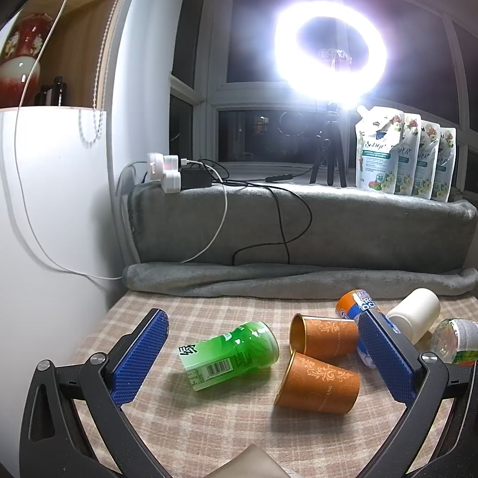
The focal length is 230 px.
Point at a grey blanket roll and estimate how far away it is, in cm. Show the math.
Position in the image: (265, 281)
Edges: (301, 299), (302, 265)
Size in the image = sqrt((302 - 301)^2 + (299 - 265)^2) = 34 px
Real size ≈ 6.5 cm
Depth = focal length * real size / size in the image = 230 * 6.5 / 34 = 44.0 cm
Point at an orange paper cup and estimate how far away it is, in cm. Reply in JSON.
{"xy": [314, 385], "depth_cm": 19.5}
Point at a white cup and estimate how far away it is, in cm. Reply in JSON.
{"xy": [416, 312], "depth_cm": 27.4}
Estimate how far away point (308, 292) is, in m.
0.42
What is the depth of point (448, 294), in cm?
38.4
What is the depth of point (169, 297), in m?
0.41
